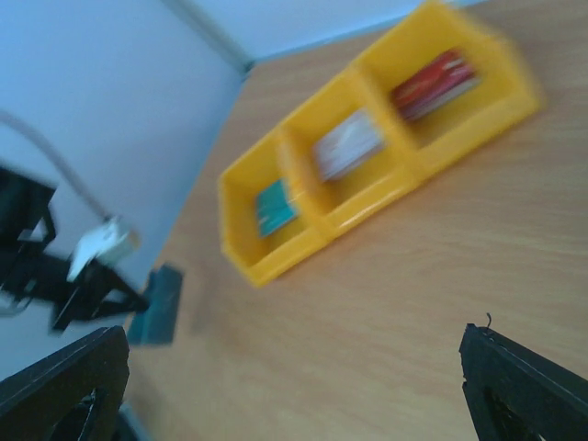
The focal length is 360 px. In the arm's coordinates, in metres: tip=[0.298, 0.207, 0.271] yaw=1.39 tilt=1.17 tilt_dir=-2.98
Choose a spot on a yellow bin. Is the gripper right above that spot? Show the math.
Yellow bin: at (390, 175)
Spot straight below the gripper: (514, 421)
Gap right in the picture ≈ -0.040 m
Gap up in the picture ≈ 0.223 m
Picture right, in the arm's axes = (cos(yaw), sin(yaw)) = (cos(1.39), sin(1.39)) = (0.180, 0.984)
Picture up, in the arm's axes = (-sin(yaw), cos(yaw)) = (-0.984, 0.180)
Move = gap right × picture right + gap up × picture up = -0.040 × (0.180, 0.984) + 0.223 × (-0.984, 0.180) = (-0.227, 0.001) m
Goal = tip + move = (0.298, 0.207) + (-0.227, 0.001) = (0.071, 0.208) m
Length of the move = √((-0.227)² + 0.001²) = 0.227 m
Lined up (within 0.02 m)? 0.227 ≥ 0.02, so no
